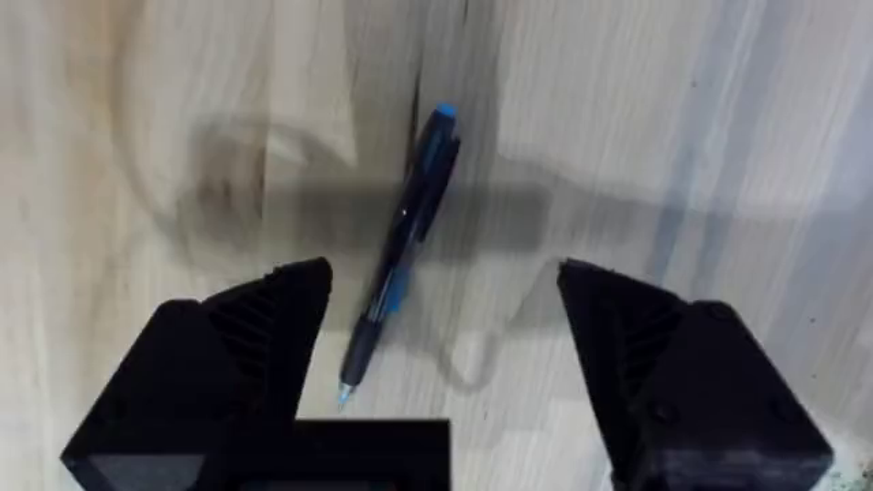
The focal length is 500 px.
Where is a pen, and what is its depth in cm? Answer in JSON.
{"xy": [438, 145], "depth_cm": 19.7}
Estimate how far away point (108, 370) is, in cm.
22.9
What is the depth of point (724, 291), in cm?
22.6
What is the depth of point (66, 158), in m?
0.201
